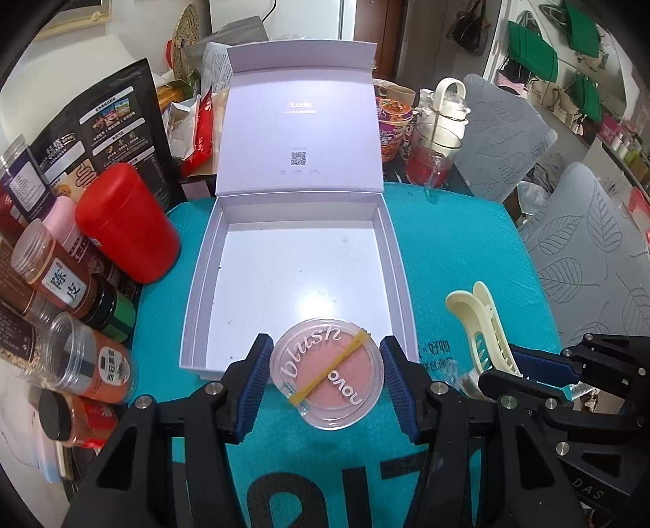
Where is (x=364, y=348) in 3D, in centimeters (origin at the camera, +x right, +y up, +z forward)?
(1.9, -3.5, 11.4)

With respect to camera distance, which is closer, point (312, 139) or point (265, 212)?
point (312, 139)

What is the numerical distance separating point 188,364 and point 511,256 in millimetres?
480

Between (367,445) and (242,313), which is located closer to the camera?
(367,445)

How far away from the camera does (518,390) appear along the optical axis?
0.290ft

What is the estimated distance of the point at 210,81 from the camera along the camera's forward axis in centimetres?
35.2

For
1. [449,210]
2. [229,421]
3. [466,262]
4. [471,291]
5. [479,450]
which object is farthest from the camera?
[449,210]

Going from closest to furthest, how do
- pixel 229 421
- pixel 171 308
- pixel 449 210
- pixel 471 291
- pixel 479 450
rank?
1. pixel 229 421
2. pixel 479 450
3. pixel 171 308
4. pixel 471 291
5. pixel 449 210

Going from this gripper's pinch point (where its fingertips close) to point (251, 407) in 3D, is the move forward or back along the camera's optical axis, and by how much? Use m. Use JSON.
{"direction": "back", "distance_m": 0.051}

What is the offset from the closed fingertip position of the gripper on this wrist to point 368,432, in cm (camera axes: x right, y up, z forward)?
(4.7, -12.8, 8.8)

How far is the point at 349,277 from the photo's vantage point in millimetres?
309

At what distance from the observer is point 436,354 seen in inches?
10.32

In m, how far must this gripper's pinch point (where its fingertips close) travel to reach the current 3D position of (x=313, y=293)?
0.166

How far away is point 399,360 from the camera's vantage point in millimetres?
97

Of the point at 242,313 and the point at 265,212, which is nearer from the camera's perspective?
the point at 242,313

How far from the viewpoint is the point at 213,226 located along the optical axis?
0.956 ft

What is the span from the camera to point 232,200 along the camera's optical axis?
30.9 cm

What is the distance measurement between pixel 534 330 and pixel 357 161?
14.29 inches

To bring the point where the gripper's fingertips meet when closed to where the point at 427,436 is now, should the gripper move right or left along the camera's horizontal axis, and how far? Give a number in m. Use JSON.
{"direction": "right", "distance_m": 0.033}

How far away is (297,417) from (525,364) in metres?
0.211

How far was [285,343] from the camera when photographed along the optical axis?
11.4 cm

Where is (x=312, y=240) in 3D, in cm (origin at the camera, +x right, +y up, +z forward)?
(-1.5, 4.7, 33.5)

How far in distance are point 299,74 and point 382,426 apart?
48.2 centimetres

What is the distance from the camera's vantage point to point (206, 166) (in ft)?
1.038

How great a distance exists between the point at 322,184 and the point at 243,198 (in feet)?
0.347

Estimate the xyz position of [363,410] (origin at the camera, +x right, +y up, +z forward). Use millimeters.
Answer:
(19, -64, 105)

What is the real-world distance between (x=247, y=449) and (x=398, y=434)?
0.159m
